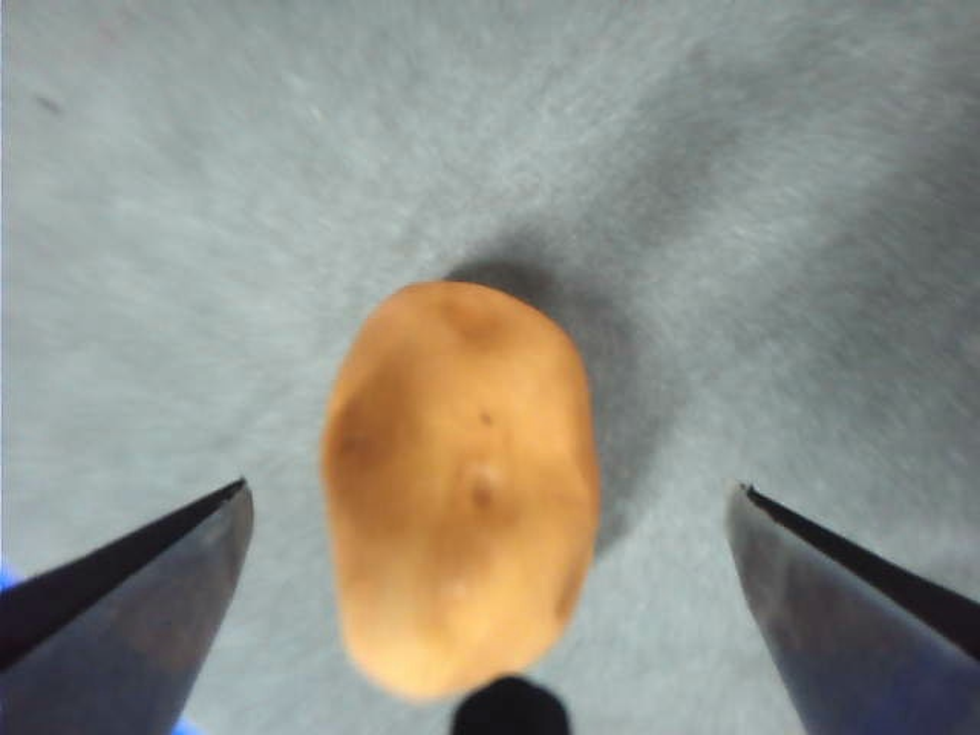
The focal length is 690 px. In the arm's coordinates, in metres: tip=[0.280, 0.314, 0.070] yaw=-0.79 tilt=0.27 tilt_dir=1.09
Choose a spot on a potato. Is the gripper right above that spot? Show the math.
Potato: pixel (461, 483)
Going straight down, the gripper lands at: (502, 495)
Gap right in the image ≈ -0.008 m
Gap up in the image ≈ 0.002 m
Image right, in the arm's axes = (cos(yaw), sin(yaw)) = (cos(-0.79), sin(-0.79)) = (0.704, -0.710)
Image up, in the arm's axes = (-sin(yaw), cos(yaw)) = (0.710, 0.704)
Move = gap right × image right + gap up × image up = -0.008 × (0.704, -0.710) + 0.002 × (0.710, 0.704) = (-0.004, 0.007) m
New position = tip + move = (0.280, 0.314) + (-0.004, 0.007) = (0.276, 0.321) m
Length of the move = √((-0.004)² + 0.007²) = 0.008 m
Lined up (within 0.02 m)? 0.008 < 0.02, so yes
